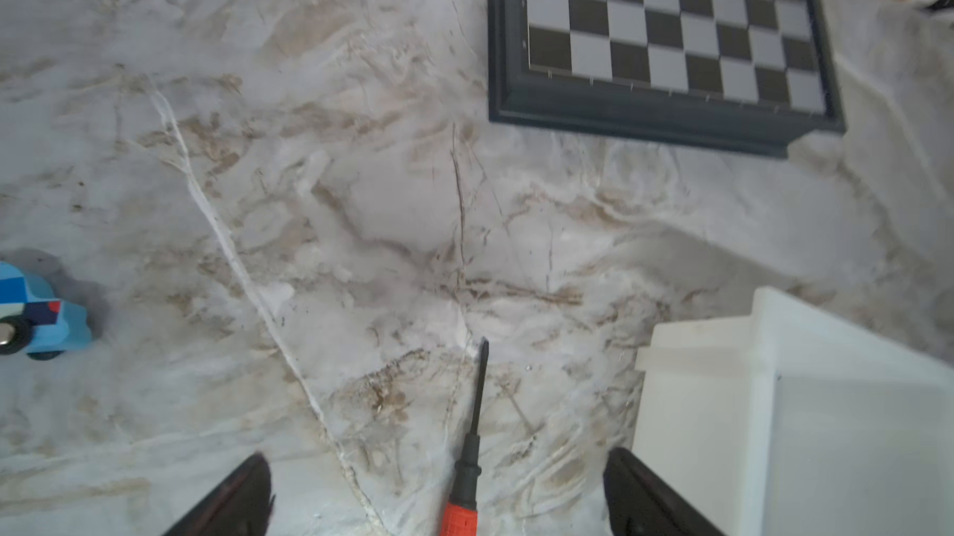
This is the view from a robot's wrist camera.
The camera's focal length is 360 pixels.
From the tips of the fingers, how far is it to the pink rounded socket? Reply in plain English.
I don't see any pink rounded socket in this image.
Point to a screwdriver, then give the depth in millimetres.
x=469, y=455, 196 mm
